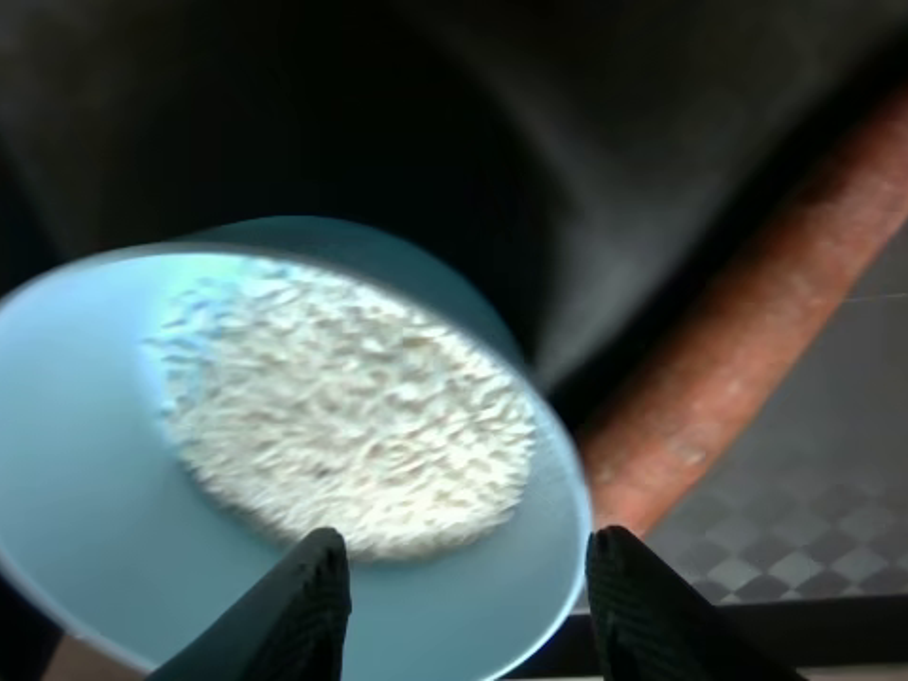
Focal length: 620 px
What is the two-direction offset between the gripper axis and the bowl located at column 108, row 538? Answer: In the gripper frame, pointing the fingers straight at the bowl located at column 108, row 538 calls for a shift of 3.3 in to the left and 1.3 in down.
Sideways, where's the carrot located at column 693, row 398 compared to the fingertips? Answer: With respect to the gripper tips, the lateral displacement of the carrot located at column 693, row 398 is 1.8 in to the right.
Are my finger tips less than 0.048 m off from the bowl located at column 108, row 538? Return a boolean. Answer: false
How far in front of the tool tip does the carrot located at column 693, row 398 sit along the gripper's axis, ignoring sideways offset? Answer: The carrot located at column 693, row 398 lies ahead of the gripper tips, along the gripper axis, by 1.4 in.
